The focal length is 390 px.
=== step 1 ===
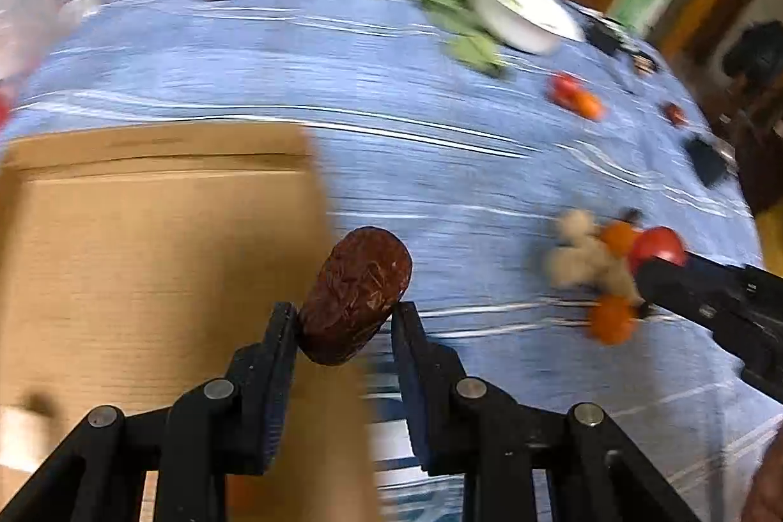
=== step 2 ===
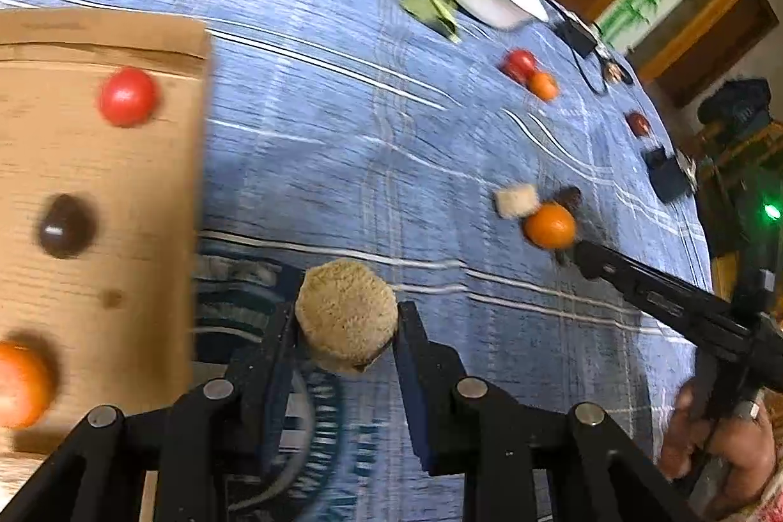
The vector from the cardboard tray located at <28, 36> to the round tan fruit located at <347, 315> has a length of 23.1cm.
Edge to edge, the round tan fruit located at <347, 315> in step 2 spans 2.9cm.
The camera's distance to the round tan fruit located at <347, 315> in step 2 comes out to 10.7cm.
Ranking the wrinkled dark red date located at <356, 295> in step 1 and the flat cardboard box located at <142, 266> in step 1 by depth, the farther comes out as the flat cardboard box.
